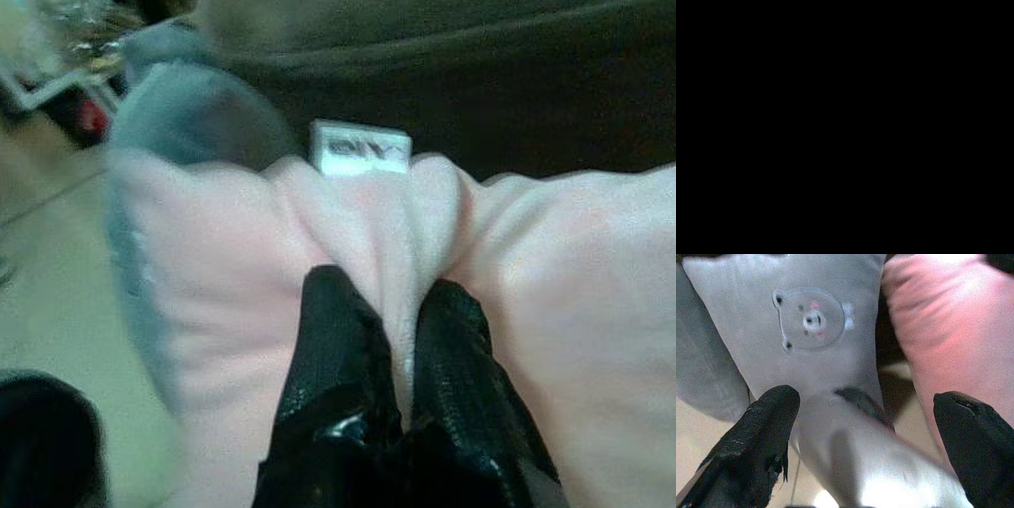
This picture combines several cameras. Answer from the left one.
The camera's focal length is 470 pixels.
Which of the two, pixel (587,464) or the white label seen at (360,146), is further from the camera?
the white label seen at (360,146)
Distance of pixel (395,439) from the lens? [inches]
approx. 2.4 inches
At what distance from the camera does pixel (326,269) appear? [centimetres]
approx. 9.3 centimetres
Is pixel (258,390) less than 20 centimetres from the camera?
yes
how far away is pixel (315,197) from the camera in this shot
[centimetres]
approx. 11.5 centimetres
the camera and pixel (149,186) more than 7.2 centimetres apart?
yes
